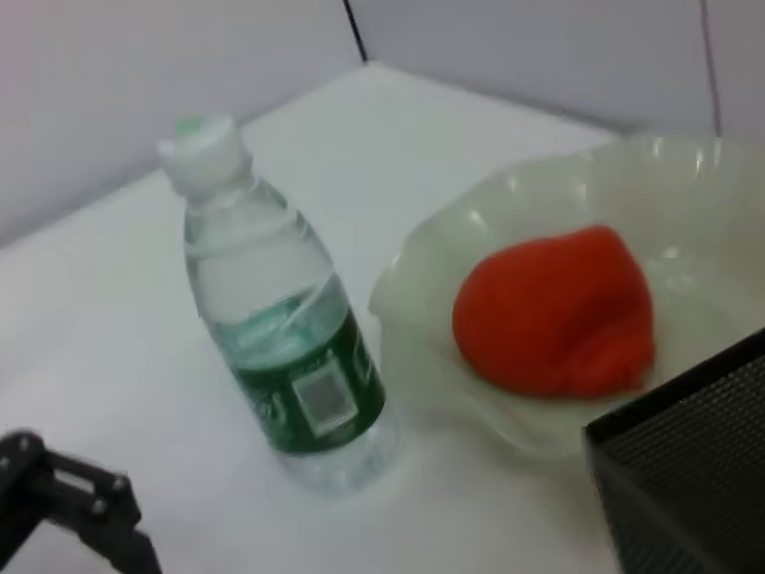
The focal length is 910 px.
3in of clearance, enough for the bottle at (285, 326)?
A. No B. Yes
B
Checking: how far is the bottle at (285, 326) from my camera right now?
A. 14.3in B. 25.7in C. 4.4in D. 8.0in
A
